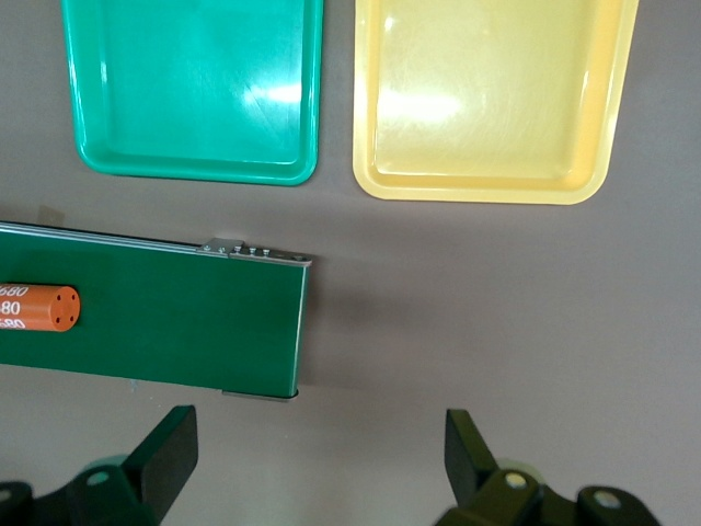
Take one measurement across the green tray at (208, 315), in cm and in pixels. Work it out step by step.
True size ≈ 15.1 cm
Opposite edges: (140, 378), (155, 241)
Apparent size = sqrt((155 - 140)^2 + (378 - 241)^2) = 138 px
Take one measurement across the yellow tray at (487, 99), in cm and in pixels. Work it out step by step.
True size ≈ 26.6 cm
Opposite edges: (355, 101), (619, 101)
Apparent size = 619 - 355 = 264 px
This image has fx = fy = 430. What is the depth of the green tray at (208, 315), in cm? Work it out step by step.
Distance = focal length * true size / apparent size = 430 * 15.1 / 138 = 47.1 cm
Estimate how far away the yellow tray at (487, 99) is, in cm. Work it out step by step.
Distance = focal length * true size / apparent size = 430 * 26.6 / 264 = 43.3 cm
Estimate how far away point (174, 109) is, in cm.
45.2
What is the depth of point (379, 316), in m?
0.508
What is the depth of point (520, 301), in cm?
50.0
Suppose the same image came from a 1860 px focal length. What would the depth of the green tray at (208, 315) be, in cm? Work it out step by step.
Distance = focal length * true size / apparent size = 1860 * 15.1 / 138 = 203.5 cm
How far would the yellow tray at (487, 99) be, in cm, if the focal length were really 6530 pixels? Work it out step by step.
Distance = focal length * true size / apparent size = 6530 * 26.6 / 264 = 657.9 cm
